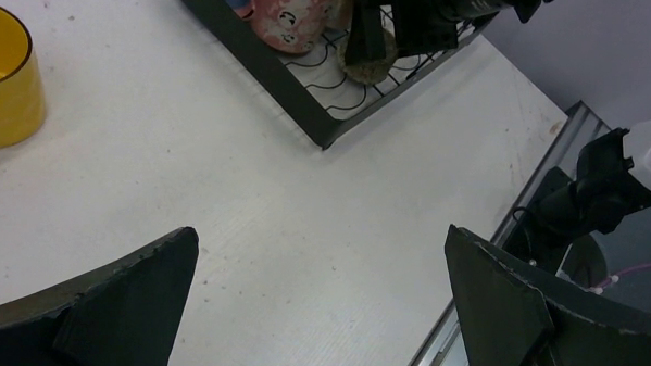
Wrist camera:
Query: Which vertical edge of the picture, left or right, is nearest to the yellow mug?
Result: left
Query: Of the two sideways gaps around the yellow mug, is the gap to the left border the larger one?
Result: no
